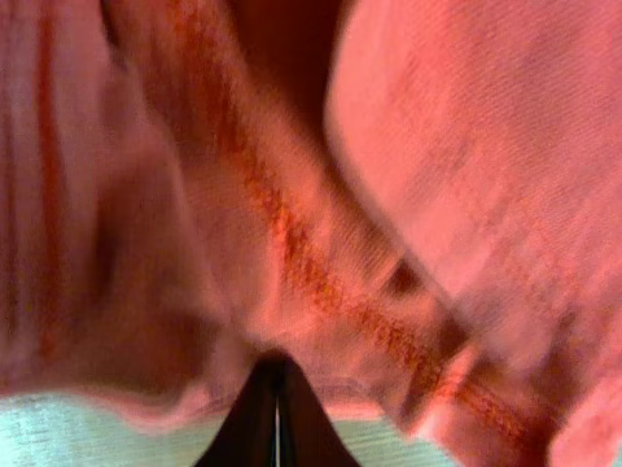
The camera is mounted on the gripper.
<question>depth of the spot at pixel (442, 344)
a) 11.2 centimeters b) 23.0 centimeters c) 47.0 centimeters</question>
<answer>a) 11.2 centimeters</answer>
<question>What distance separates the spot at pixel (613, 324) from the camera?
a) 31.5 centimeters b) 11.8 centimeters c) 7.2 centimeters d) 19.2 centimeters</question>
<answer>b) 11.8 centimeters</answer>
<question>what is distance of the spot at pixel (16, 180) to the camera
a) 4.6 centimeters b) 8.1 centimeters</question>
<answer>b) 8.1 centimeters</answer>
